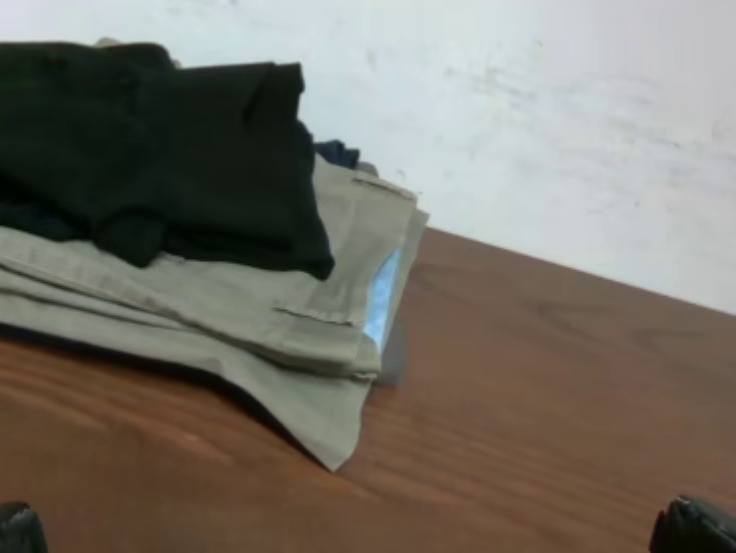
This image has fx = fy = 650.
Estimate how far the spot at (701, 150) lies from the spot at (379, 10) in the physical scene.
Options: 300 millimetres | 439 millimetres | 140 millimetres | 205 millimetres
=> 300 millimetres
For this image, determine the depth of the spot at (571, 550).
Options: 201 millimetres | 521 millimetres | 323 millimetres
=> 323 millimetres
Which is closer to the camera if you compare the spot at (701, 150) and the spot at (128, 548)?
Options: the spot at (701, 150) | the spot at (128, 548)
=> the spot at (128, 548)
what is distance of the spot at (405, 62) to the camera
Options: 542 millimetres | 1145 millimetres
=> 542 millimetres
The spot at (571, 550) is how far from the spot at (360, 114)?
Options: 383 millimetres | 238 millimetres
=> 383 millimetres
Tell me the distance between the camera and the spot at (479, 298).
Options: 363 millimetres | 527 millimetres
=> 527 millimetres
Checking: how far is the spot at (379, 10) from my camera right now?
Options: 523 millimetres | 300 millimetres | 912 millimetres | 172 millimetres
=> 523 millimetres
